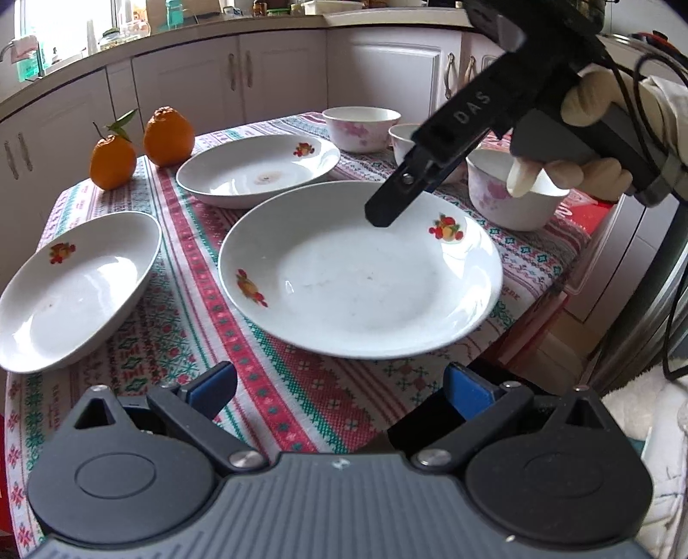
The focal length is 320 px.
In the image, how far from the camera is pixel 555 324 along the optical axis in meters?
0.819

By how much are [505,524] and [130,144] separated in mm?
533

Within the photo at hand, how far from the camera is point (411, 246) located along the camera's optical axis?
0.243m

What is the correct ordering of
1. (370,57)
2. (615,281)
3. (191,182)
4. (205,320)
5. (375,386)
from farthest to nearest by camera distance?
(370,57), (615,281), (191,182), (205,320), (375,386)

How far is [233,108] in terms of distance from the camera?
98.9 cm

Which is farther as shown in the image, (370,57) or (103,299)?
(370,57)

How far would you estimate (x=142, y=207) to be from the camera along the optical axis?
1.040 ft

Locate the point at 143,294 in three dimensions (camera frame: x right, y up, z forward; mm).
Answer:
(-150, -5, 211)

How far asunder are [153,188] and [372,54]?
93.8 centimetres

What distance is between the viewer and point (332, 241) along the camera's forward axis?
9.97 inches

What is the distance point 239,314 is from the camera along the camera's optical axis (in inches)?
7.83

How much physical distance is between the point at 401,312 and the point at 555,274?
0.148m

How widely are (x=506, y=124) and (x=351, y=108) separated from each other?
34.3 centimetres

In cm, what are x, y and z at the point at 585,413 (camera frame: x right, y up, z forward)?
(7.2, -3.7, 6.8)

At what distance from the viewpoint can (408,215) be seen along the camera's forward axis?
0.255 meters

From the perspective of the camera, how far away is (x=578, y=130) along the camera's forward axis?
0.441ft

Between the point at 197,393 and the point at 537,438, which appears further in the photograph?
the point at 197,393
